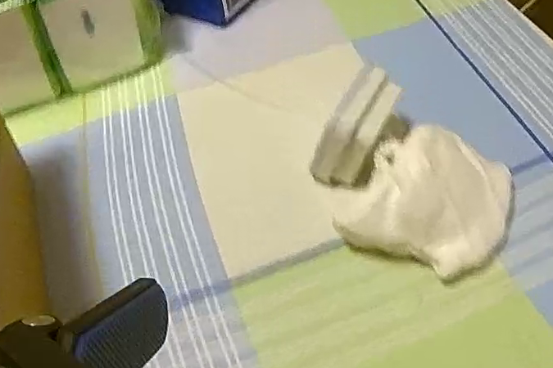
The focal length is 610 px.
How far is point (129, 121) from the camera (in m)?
0.430
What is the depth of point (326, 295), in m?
0.331
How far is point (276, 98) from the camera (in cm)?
44.4
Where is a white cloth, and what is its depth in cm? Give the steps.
Position in the image: (436, 202)
Opposite edges: (403, 255), (450, 132)
Span in the image = sqrt((450 - 403)^2 + (255 - 132)^2) = 132 px
Real span ≈ 7.4 cm
Distance from the camera = focal length * real span / span in the image = 610 * 7.4 / 132 = 34.2 cm
